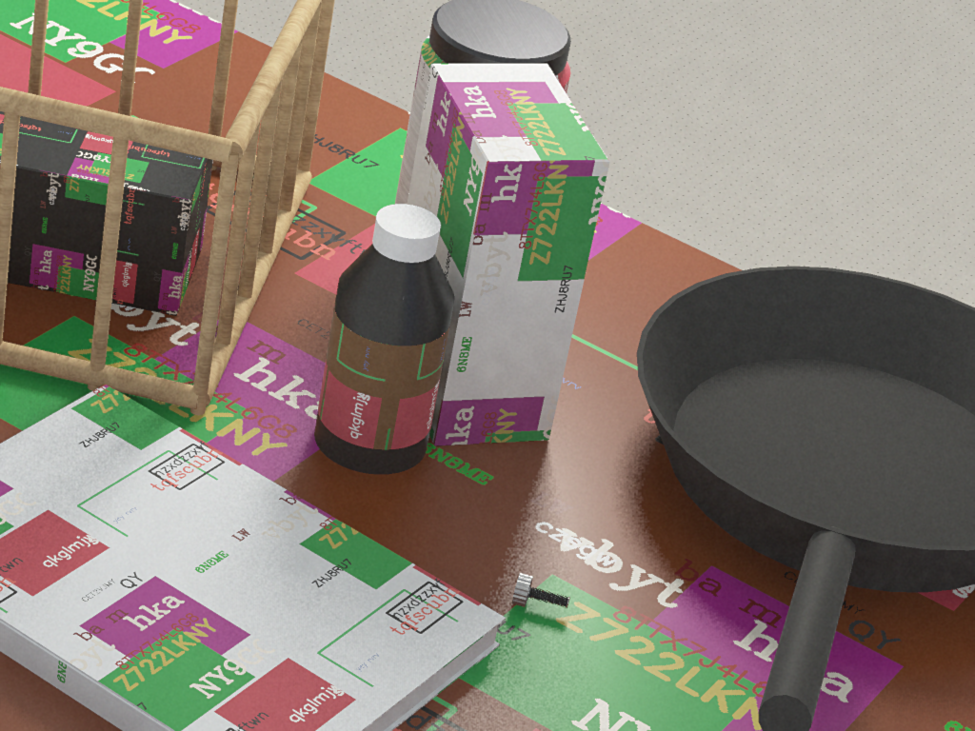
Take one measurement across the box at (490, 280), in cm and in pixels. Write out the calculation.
Physical size ≈ 18.8 cm
Edge pixels: (463, 443), (528, 64)
Size in the image = sqrt((528 - 463)^2 + (443 - 64)^2) = 385 px
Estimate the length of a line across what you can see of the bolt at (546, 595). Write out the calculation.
Physical size ≈ 2.5 cm
Edge pixels: (515, 588), (568, 601)
Size in the image = sqrt((568 - 515)^2 + (601 - 588)^2) = 55 px
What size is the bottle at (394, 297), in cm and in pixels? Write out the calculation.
Physical size ≈ 13.3 cm
Edge pixels: (363, 472), (412, 204)
Size in the image = sqrt((412 - 363)^2 + (472 - 204)^2) = 272 px
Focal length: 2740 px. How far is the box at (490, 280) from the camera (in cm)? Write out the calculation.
Distance from the camera = focal length * physical size / size in the image = 2740 * 18.8 / 385 = 133.8 cm
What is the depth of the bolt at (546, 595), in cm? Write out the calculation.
Distance from the camera = focal length * physical size / size in the image = 2740 * 2.5 / 55 = 124.5 cm
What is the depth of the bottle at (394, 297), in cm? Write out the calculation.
Distance from the camera = focal length * physical size / size in the image = 2740 * 13.3 / 272 = 134.0 cm
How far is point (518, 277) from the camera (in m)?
1.294
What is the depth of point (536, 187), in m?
1.266
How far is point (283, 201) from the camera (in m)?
1.471
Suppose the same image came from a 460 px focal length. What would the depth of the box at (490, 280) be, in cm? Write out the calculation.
Distance from the camera = focal length * physical size / size in the image = 460 * 18.8 / 385 = 22.5 cm
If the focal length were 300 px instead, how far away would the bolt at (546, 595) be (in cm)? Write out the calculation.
Distance from the camera = focal length * physical size / size in the image = 300 * 2.5 / 55 = 13.6 cm
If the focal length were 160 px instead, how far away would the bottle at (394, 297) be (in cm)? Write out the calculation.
Distance from the camera = focal length * physical size / size in the image = 160 * 13.3 / 272 = 7.8 cm
